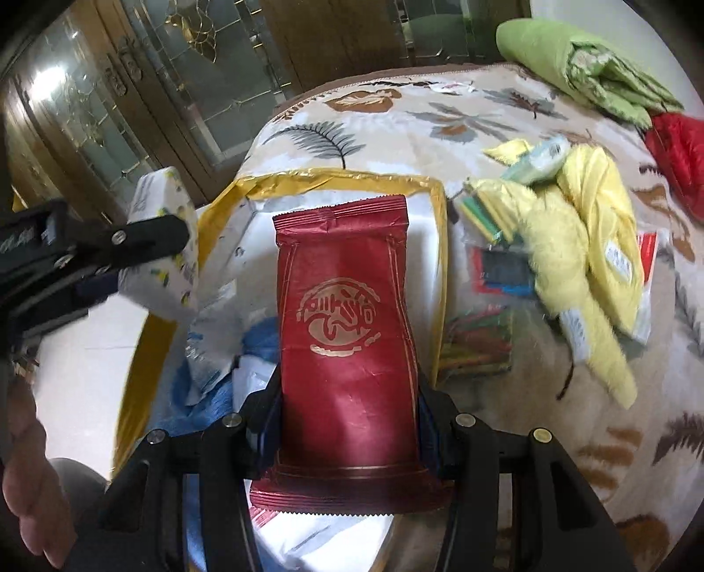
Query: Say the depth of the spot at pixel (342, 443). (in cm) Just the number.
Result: 8.5
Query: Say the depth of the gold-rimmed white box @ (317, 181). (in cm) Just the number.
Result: 21.0
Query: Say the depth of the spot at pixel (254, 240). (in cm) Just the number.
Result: 23.8
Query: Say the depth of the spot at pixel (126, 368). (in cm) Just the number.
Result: 80.7
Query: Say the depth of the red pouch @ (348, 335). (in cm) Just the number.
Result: 10.5
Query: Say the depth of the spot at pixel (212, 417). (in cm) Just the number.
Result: 13.6
